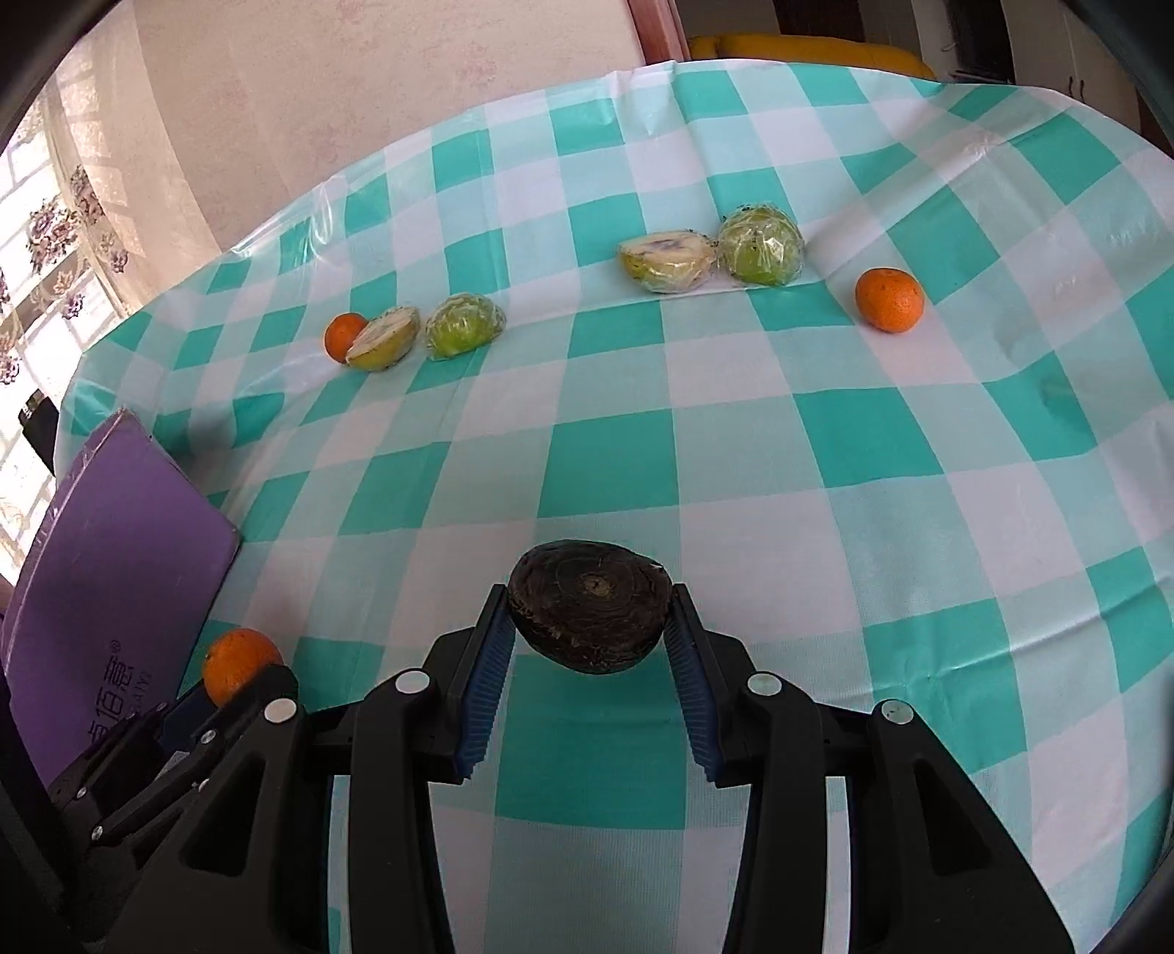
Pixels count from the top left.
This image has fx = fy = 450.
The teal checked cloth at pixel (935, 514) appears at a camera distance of 5.3 in.
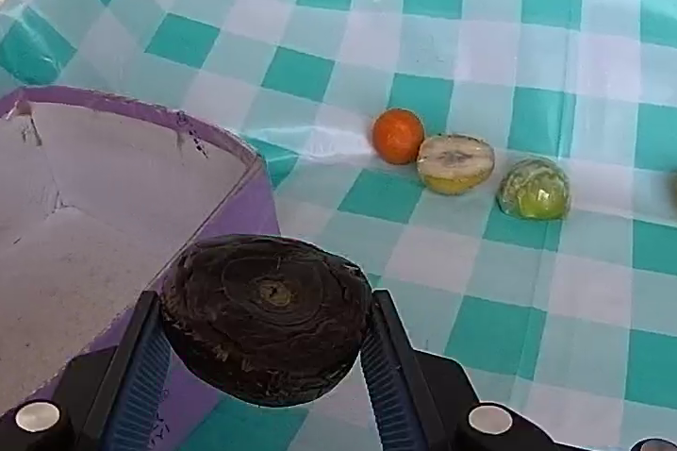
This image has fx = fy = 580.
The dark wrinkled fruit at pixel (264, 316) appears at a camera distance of 4.2 in.
